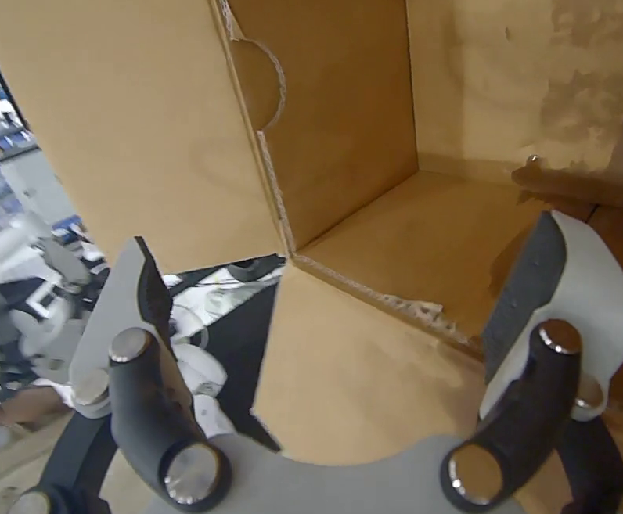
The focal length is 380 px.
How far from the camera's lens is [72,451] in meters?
0.09

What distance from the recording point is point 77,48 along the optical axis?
196 mm

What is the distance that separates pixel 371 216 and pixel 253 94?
0.13 metres

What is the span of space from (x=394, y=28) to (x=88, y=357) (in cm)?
27.7

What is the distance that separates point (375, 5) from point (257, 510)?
28.2 centimetres

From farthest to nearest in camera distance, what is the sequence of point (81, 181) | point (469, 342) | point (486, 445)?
point (81, 181)
point (469, 342)
point (486, 445)

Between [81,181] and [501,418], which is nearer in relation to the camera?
[501,418]

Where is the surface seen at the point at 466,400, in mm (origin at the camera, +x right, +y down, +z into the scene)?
(69, 66, 174)

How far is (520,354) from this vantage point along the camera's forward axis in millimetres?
76

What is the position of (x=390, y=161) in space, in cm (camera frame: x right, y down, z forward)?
(6.4, -7.4, 30.5)

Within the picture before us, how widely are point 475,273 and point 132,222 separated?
214mm

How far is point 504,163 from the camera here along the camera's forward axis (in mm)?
268

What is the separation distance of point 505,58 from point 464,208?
0.357ft

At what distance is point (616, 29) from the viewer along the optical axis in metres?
0.17

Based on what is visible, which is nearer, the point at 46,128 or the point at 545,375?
the point at 545,375

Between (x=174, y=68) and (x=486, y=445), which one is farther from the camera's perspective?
(x=174, y=68)

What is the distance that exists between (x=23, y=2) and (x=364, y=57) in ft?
0.64

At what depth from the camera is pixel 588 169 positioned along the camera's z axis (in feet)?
0.73

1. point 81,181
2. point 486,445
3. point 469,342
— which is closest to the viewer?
point 486,445

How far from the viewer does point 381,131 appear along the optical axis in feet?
0.94

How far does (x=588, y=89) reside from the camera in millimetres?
197

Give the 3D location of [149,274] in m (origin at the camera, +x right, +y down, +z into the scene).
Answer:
(-0.043, 0.005, 0.108)

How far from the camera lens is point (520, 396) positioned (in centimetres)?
6.8
